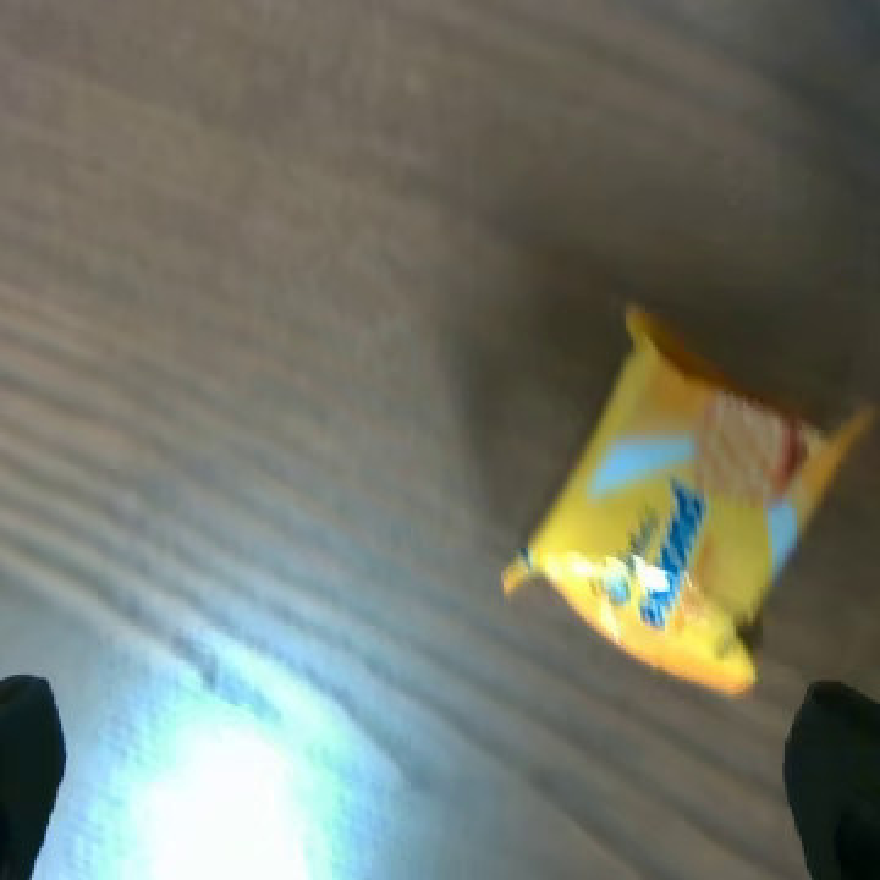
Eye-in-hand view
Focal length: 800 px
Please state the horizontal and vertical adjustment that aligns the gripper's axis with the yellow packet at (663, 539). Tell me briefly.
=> Shift 57 mm to the right and 27 mm down.
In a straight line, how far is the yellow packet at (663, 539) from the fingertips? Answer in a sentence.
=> Measured from the fingertips, the yellow packet at (663, 539) is 103 mm away.
